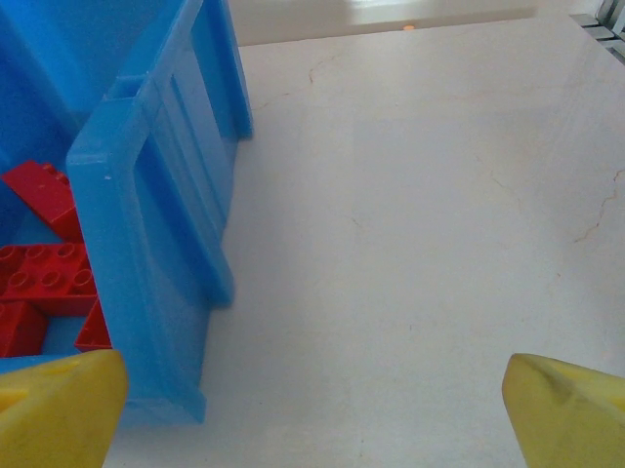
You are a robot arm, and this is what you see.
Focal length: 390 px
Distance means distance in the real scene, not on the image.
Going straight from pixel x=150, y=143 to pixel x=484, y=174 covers 194 mm.
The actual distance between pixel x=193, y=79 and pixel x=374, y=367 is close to 152 mm.
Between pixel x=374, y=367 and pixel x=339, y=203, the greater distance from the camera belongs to pixel x=339, y=203.
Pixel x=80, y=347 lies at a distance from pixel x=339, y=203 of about 148 mm.
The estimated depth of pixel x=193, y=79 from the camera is 175 mm.
